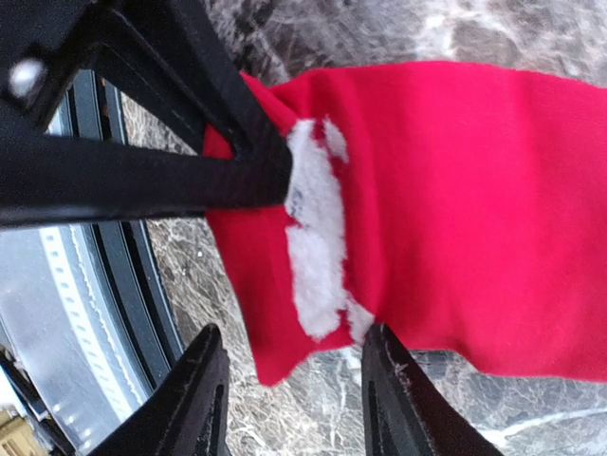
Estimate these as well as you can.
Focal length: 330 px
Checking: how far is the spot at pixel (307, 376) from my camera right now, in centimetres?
11.3 centimetres.

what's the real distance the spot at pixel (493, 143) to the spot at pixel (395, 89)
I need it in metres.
0.026 metres.

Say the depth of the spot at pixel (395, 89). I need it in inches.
2.7 inches.

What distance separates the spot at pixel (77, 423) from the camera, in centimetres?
31.7 centimetres.

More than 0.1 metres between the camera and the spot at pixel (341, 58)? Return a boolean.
False

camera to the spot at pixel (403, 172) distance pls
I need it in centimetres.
7.3 centimetres.

